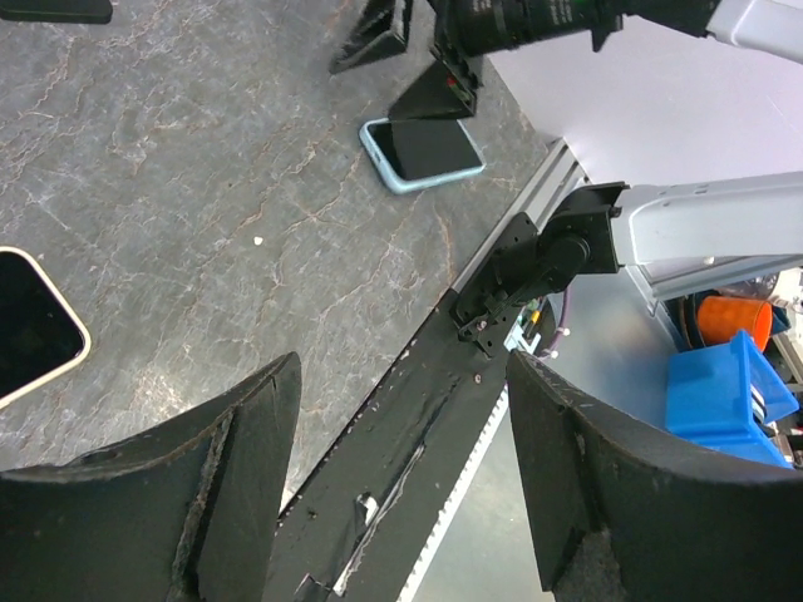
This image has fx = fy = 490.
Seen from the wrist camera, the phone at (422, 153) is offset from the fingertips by 1.6 cm to the right.
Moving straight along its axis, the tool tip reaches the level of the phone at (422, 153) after 36.1 cm.
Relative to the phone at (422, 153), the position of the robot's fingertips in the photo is lower.
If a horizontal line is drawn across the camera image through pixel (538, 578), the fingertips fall above it.
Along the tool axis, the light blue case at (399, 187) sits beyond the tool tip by 30.6 cm.
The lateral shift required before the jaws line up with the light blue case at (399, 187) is 0.7 cm to the left.
